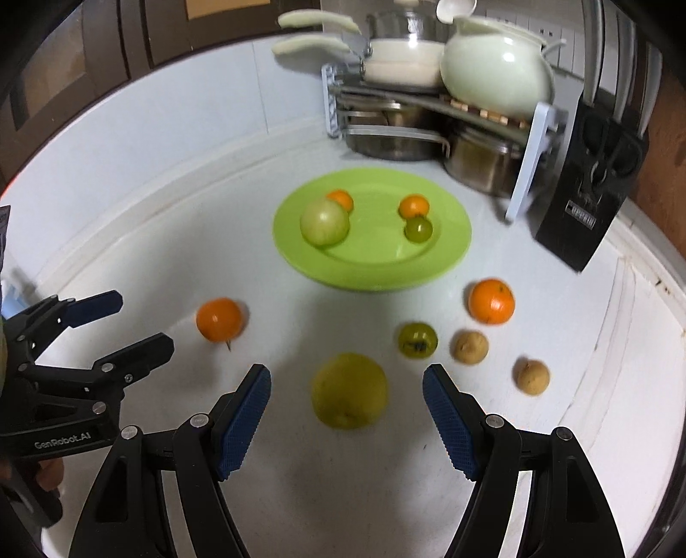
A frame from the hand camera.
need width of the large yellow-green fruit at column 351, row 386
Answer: Roughly 4.4 cm.
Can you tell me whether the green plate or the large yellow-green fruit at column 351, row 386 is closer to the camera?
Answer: The large yellow-green fruit.
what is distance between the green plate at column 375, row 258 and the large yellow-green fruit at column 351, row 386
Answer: Roughly 14.6 cm.
